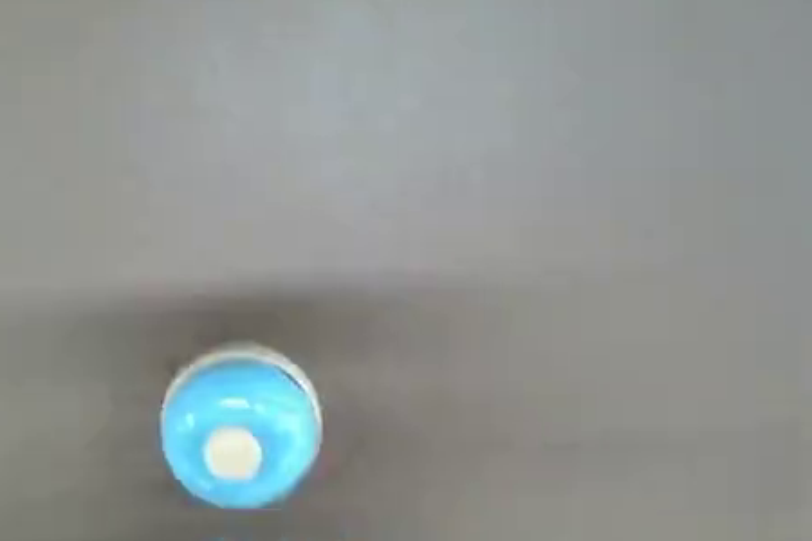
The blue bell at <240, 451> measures 6.0 centimetres across.
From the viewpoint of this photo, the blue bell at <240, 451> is 24.9 centimetres away.
